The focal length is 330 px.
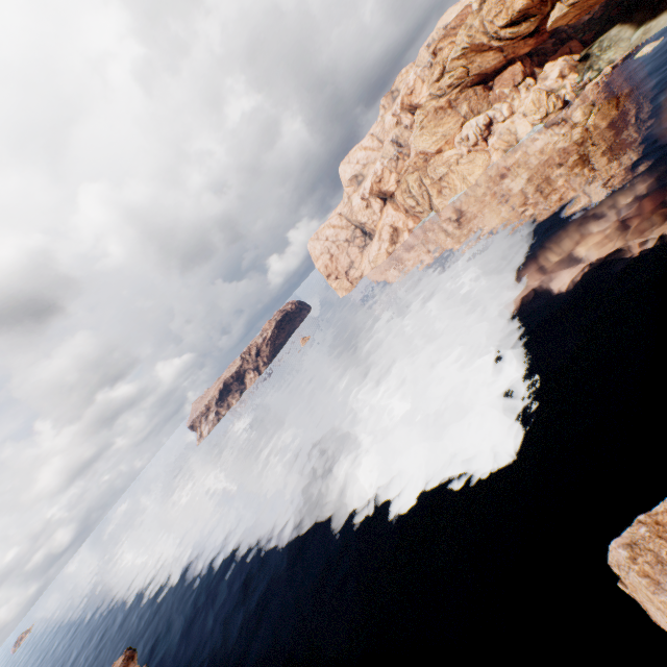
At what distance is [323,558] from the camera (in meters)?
40.9

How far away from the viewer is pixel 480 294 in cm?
5478

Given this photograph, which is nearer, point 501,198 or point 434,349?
point 434,349

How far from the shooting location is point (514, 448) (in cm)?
3073

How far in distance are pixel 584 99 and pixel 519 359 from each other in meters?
82.0

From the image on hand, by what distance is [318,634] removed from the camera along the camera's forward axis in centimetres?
3372

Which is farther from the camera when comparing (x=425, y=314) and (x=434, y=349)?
(x=425, y=314)

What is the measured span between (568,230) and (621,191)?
7169 millimetres

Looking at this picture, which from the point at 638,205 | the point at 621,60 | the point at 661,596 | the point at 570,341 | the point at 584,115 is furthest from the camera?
the point at 621,60

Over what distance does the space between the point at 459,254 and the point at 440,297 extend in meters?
14.6

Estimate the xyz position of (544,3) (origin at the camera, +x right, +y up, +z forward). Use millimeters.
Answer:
(49636, 77580, 78438)

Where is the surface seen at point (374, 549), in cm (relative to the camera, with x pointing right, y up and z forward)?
(438, -2300, 3547)

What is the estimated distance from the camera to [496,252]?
60719 mm

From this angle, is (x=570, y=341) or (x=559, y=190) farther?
(x=559, y=190)

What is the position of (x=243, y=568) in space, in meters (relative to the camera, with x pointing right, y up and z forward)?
(-14.68, -38.27, 54.31)

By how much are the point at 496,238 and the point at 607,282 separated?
106 feet

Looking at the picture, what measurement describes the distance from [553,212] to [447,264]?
78.6 feet

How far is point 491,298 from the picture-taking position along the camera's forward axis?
51.4 metres

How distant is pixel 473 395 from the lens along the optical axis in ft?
131

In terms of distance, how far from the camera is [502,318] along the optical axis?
4566 centimetres

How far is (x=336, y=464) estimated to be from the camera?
53844 millimetres

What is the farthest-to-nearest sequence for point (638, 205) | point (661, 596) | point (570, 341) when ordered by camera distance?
point (638, 205) > point (570, 341) > point (661, 596)

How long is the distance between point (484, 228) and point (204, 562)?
91.8 meters
